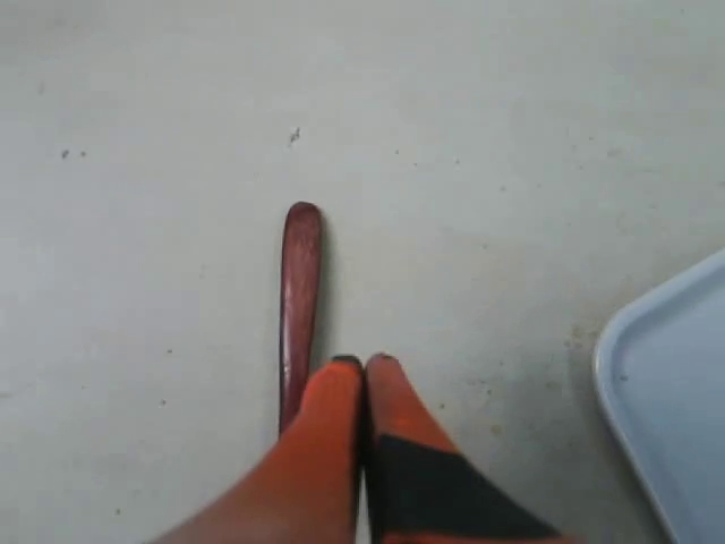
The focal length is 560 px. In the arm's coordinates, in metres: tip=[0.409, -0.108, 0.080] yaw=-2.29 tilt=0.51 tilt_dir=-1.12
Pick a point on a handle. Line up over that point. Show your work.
Handle: at (303, 226)
Spot straight below the gripper: (315, 358)
Error right in the picture: about -0.005 m
Error up in the picture: about 0.049 m
Picture right, in the arm's axes = (cos(yaw), sin(yaw)) = (cos(-2.29), sin(-2.29)) = (-0.659, -0.752)
Picture up, in the arm's axes = (-sin(yaw), cos(yaw)) = (0.752, -0.659)
Move = error right * picture right + error up * picture up = -0.005 * (-0.659, -0.752) + 0.049 * (0.752, -0.659) = (0.040, -0.029) m
New position = tip + move = (0.409, -0.108) + (0.040, -0.029) = (0.449, -0.137) m
Length of the move = sqrt(0.040^2 + (-0.029)^2) = 0.049 m
Lined up to begin with (within 0.02 m)? 0.049 >= 0.02, so no
